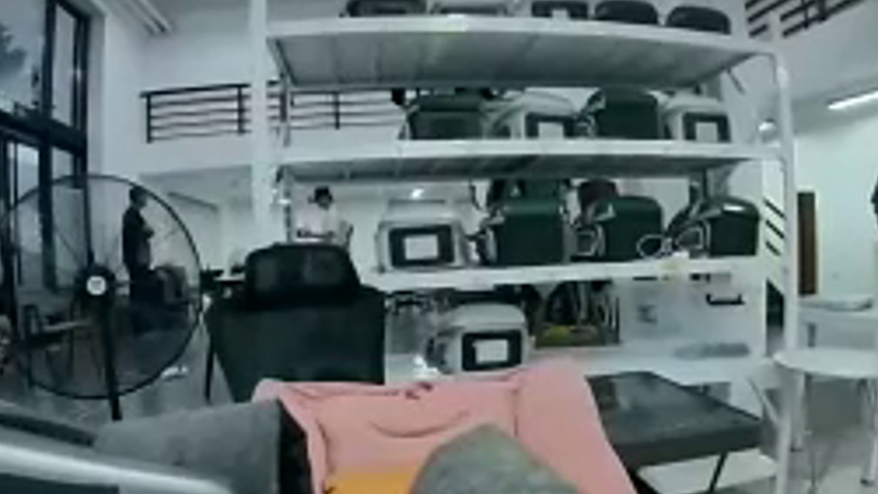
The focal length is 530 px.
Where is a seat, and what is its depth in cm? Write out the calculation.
Position in the image: (306, 313)
Edges: (209, 329), (383, 305)
Size in the image = √((383 - 209)² + (329 - 305)²) = 176 px
Physical size ≈ 51.9 cm
Depth = focal length × physical size / size in the image = 530 × 51.9 / 176 = 156.3 cm
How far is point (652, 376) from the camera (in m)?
1.73
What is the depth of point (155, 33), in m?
6.94
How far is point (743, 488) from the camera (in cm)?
215.6
